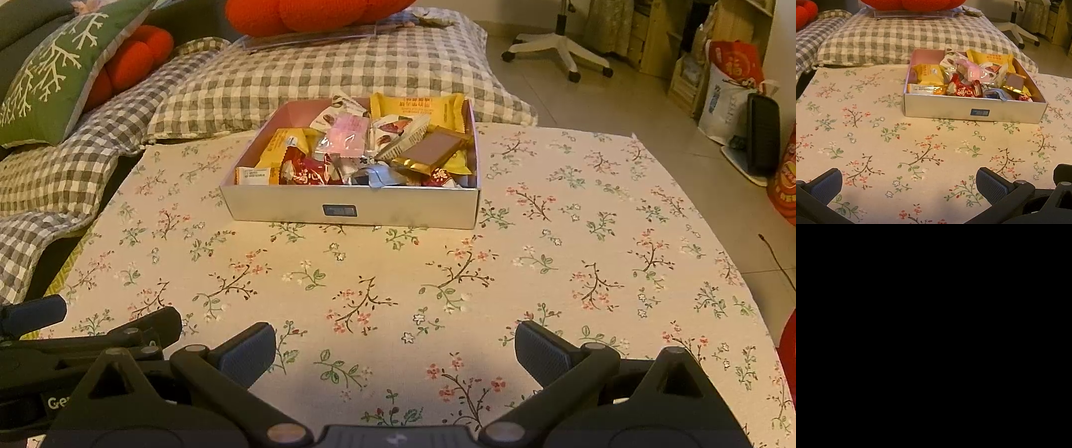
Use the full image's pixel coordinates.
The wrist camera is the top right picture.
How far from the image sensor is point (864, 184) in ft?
0.767

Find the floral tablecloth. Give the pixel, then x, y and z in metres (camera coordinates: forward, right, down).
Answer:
[881, 138], at (0.296, -0.077, 0.040)

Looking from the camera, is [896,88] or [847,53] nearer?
[896,88]

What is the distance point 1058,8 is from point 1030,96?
2.087 m

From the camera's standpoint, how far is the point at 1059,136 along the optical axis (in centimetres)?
32.8

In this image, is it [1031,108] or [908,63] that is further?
[908,63]

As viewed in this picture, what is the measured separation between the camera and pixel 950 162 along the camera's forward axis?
0.276m

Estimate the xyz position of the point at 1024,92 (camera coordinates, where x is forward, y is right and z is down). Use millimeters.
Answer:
(375, 177, -38)

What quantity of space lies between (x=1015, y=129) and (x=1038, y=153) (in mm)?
58

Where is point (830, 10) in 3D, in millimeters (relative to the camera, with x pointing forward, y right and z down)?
(688, -404, -421)

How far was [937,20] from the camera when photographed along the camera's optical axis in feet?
1.901

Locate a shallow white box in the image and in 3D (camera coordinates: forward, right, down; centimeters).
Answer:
(972, 111), at (33.1, 6.3, -0.1)

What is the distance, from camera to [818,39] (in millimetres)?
498

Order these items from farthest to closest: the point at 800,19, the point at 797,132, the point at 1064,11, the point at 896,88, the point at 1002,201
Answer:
1. the point at 1064,11
2. the point at 800,19
3. the point at 896,88
4. the point at 797,132
5. the point at 1002,201

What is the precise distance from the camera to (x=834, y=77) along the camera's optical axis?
420mm

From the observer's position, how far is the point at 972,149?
11.69 inches

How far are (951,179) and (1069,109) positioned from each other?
33.8 cm

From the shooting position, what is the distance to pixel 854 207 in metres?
0.207

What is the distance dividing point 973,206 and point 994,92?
0.606 feet
